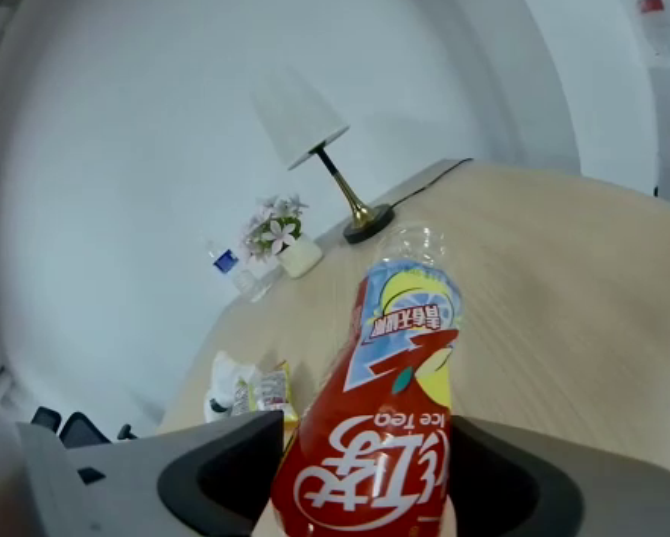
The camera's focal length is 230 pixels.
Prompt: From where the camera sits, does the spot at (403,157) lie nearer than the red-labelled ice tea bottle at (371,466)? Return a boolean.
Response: false

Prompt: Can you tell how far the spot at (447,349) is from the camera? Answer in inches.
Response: 3.1 in

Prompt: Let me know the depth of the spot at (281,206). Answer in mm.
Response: 512 mm

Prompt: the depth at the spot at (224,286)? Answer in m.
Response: 0.870 m

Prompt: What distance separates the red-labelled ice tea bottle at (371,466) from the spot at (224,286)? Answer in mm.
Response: 932 mm

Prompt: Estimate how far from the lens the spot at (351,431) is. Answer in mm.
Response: 57 mm

